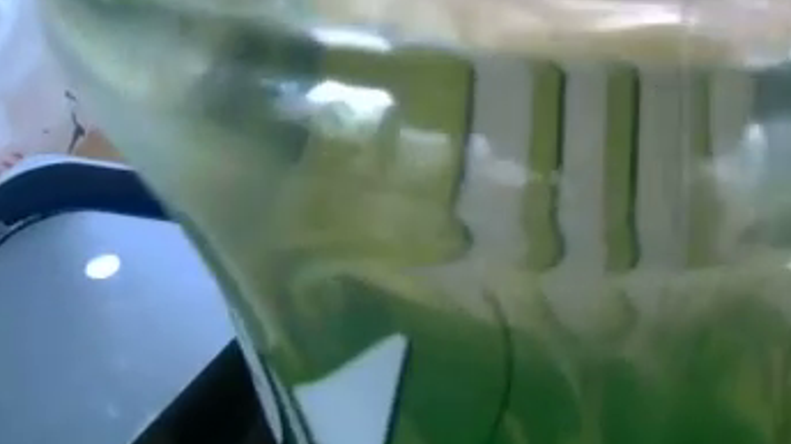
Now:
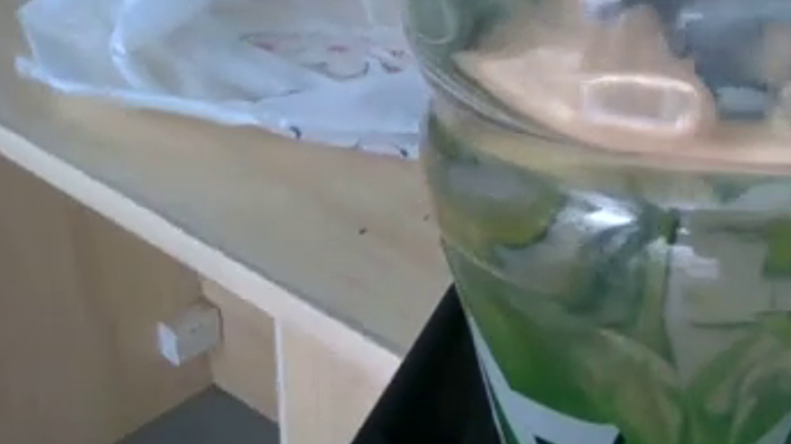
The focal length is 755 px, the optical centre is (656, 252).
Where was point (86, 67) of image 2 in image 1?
out of view
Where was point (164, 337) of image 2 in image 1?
out of view
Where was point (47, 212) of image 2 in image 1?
out of view
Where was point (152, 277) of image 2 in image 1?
out of view
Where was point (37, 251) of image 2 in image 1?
out of view
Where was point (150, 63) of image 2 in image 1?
out of view
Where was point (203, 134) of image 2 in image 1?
out of view
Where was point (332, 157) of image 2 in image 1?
out of view
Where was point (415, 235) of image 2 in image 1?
out of view
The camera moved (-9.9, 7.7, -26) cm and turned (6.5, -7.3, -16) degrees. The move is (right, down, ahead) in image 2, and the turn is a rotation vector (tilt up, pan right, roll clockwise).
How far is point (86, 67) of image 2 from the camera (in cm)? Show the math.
In image 1: out of view, so can't triangulate
Estimated depth ≈ 38.0 cm
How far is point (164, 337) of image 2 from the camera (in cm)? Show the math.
In image 1: out of view, so can't triangulate
Estimated depth ≈ 123.3 cm
